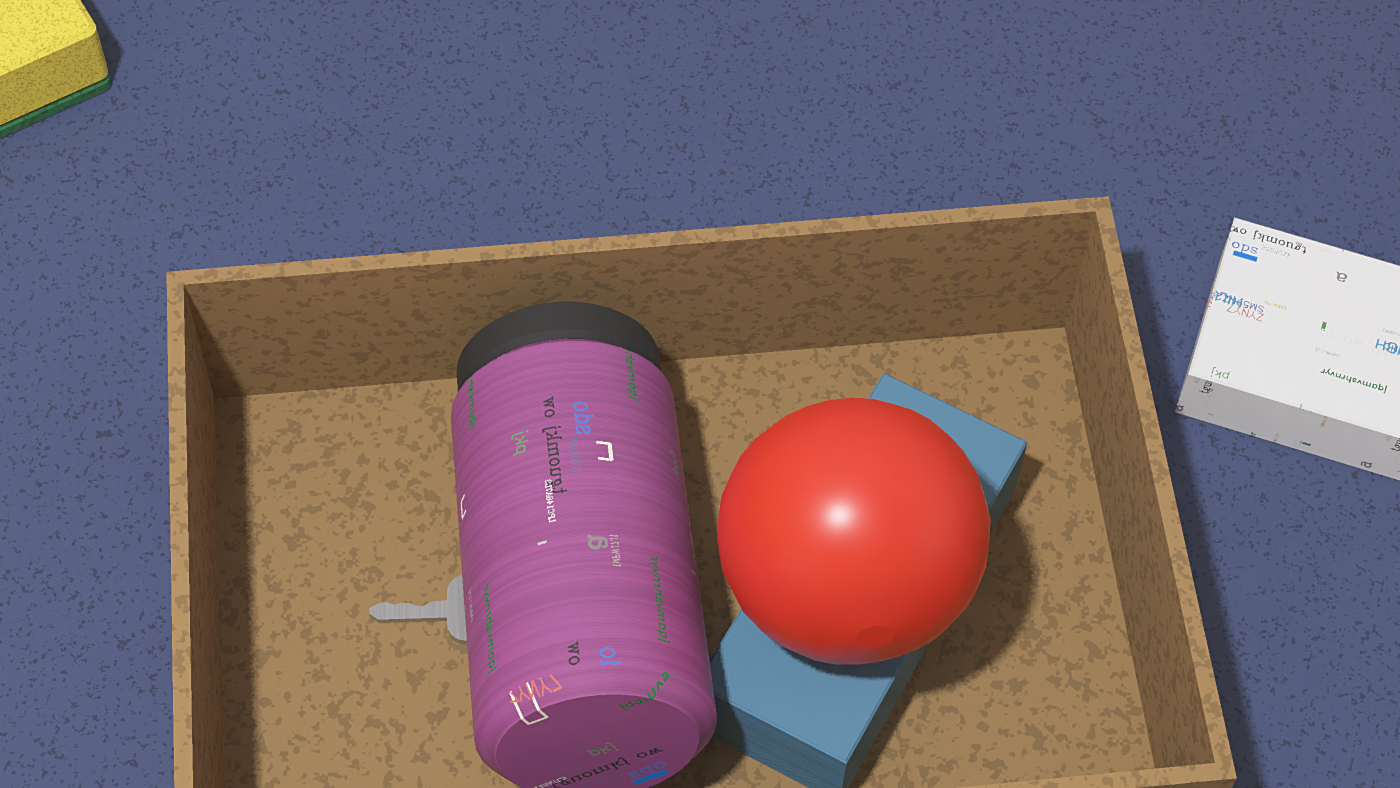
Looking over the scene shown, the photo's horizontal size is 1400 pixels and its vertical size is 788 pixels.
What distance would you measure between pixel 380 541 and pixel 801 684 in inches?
6.02

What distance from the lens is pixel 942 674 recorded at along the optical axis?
0.869 metres

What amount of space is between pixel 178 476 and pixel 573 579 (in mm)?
126

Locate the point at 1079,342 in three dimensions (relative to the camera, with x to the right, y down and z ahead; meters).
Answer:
(0.127, -0.017, 0.912)

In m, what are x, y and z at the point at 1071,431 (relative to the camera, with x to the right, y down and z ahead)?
(0.125, 0.013, 0.914)

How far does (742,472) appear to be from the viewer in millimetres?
796

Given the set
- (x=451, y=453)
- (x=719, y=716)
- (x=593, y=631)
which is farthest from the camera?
(x=451, y=453)

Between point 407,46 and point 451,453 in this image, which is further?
point 407,46

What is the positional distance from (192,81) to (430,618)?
235 mm

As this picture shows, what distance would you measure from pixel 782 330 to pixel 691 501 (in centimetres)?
6.7

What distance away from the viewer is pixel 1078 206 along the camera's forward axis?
2.861ft

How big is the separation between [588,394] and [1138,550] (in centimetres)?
17.9

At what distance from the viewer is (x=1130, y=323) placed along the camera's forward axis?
2.791 feet

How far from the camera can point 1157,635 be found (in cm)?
83.6

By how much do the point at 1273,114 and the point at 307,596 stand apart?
388 millimetres

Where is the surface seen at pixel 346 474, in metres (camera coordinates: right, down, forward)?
(-0.117, 0.027, 0.900)

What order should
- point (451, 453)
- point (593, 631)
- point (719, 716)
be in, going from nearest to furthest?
point (593, 631), point (719, 716), point (451, 453)

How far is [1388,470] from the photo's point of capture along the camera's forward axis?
0.907 meters

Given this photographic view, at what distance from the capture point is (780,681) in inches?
32.64

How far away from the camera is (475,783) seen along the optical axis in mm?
847

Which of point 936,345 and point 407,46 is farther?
point 407,46

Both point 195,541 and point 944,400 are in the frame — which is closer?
point 195,541

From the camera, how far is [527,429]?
0.825 meters
